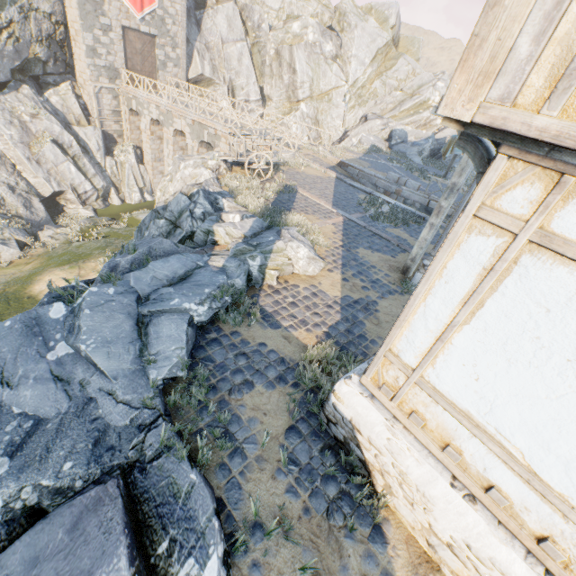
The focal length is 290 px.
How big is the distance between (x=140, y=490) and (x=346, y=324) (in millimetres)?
4467

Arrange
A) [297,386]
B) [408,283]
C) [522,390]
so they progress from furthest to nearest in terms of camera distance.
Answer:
1. [408,283]
2. [297,386]
3. [522,390]

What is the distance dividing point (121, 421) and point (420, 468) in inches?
140

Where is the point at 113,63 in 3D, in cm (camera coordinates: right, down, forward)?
(-1398, -1803, 2312)

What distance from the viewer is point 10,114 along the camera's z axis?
19359 mm

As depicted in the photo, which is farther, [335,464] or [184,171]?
[184,171]

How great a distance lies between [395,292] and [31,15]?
29.3 meters

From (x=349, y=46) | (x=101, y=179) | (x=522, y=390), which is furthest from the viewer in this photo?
(x=349, y=46)

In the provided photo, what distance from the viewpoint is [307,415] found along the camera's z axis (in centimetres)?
437

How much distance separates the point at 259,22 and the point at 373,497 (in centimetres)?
4185

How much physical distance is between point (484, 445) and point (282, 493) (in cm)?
231

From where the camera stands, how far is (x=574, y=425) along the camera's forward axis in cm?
223

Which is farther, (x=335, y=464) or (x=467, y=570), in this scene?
(x=335, y=464)

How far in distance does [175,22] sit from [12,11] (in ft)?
38.6

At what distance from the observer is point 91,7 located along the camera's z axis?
2050 centimetres

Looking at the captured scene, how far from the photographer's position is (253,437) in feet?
12.9

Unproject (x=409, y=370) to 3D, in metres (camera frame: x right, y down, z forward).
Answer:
(1.35, 0.92, 3.21)

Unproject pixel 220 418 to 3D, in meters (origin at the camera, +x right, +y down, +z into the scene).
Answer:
(-0.92, 1.80, 3.95)

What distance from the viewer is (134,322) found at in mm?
4754

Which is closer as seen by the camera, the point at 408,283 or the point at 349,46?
the point at 408,283

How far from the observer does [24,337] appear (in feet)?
13.4

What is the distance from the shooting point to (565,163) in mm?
1883

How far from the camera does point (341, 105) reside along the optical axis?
32531mm
